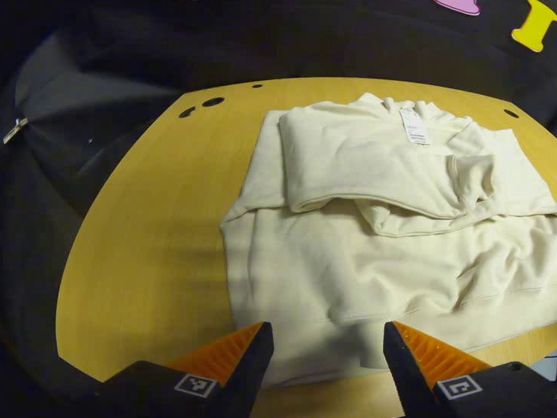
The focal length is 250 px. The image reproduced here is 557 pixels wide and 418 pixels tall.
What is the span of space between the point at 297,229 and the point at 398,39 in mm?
549

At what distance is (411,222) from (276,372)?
192mm

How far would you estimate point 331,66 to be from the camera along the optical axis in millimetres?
508

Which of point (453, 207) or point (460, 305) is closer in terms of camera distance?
point (460, 305)

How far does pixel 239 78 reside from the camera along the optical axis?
0.553 m

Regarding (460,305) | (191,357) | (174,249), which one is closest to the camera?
(191,357)

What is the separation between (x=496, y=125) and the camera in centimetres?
36.1

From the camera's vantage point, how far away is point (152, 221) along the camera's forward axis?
0.277 metres

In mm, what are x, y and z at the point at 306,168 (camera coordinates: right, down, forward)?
(27, -47, 244)

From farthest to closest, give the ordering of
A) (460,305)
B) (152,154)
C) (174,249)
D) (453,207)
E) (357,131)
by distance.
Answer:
1. (152,154)
2. (357,131)
3. (174,249)
4. (453,207)
5. (460,305)

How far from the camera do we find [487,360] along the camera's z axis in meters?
0.104

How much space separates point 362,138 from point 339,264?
21.0 cm

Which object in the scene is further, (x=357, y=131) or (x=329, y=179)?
(x=357, y=131)

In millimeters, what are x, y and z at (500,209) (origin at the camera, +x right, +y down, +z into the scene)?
(239, -4, 185)

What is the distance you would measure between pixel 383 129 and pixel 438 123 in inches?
4.95

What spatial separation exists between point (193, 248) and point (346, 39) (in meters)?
0.559

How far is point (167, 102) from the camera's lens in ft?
1.870

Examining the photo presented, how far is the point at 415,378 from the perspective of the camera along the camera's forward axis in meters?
0.062

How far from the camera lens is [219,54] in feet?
1.508

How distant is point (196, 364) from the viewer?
0.083 meters

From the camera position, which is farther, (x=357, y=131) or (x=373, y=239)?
(x=357, y=131)

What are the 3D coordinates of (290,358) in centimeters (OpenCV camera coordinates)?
(0.2, 12.3, 14.8)

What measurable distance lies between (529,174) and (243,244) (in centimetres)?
44.6
